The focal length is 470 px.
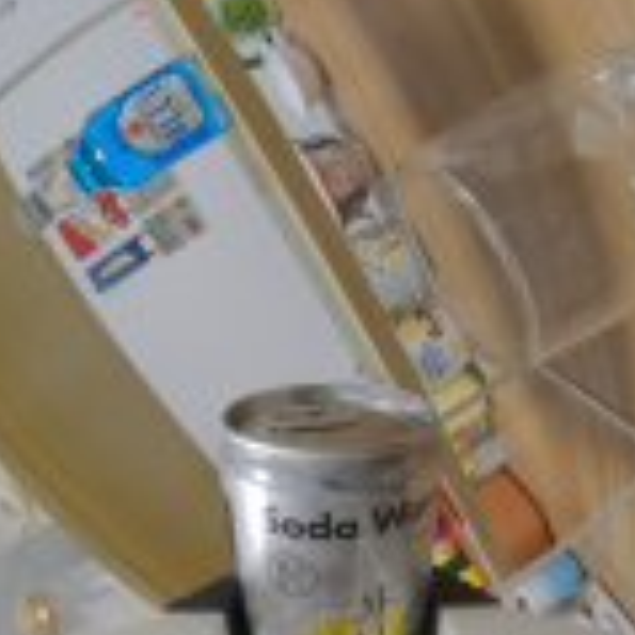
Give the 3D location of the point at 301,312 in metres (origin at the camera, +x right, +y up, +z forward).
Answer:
(-0.072, 0.025, 2.106)

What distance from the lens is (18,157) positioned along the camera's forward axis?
1.651m

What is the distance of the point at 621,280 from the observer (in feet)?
0.293

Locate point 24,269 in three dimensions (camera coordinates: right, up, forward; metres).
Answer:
(-0.192, 0.034, 0.261)

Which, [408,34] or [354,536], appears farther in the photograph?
[408,34]

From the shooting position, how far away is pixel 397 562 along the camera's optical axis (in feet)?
0.280

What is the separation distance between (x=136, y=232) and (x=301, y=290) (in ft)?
2.535

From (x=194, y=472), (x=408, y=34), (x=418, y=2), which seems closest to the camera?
(x=418, y=2)

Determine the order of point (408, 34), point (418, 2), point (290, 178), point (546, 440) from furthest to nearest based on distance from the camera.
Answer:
point (546, 440) > point (408, 34) > point (418, 2) > point (290, 178)

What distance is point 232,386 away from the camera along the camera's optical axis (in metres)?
2.151

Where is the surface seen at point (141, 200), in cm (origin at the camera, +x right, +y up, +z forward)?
(-73.9, 50.2, 182.9)

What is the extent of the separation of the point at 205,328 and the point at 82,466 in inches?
73.50

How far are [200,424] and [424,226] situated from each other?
220.0 cm

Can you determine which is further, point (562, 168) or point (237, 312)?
point (237, 312)

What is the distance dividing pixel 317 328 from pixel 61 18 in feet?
6.269

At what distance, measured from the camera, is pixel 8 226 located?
264 mm

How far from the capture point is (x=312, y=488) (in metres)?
0.081

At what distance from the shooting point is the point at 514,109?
95 millimetres

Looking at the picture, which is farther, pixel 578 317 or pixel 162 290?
pixel 162 290

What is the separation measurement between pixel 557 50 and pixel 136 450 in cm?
34.1

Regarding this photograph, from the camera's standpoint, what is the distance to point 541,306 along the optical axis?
0.087m

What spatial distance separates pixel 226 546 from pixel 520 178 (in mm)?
322

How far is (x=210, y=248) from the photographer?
76.58 inches
